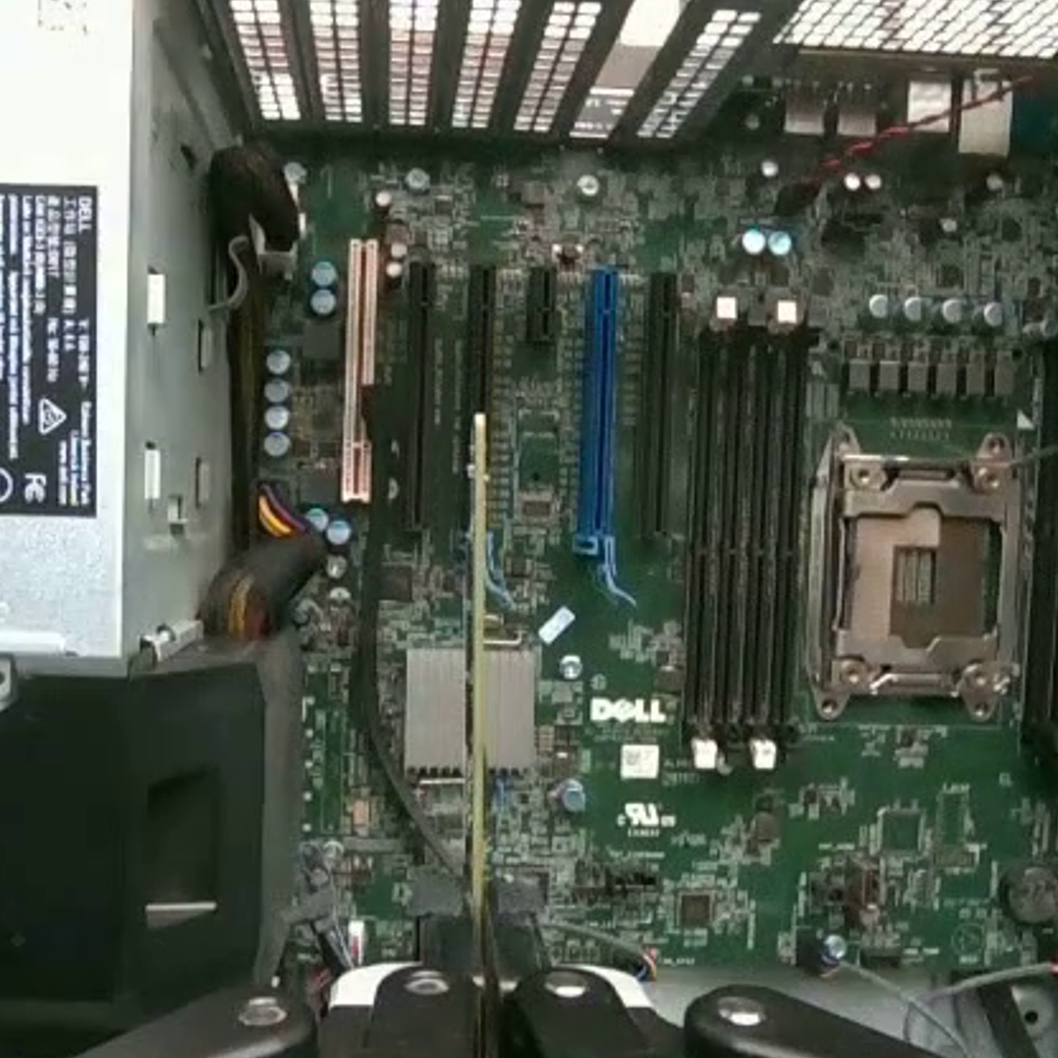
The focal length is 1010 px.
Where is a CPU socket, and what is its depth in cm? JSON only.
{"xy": [916, 535], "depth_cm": 35.1}
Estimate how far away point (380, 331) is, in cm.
34.3
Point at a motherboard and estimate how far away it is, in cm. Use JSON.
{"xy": [756, 357], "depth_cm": 34.6}
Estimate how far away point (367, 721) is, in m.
0.347
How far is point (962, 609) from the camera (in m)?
0.354
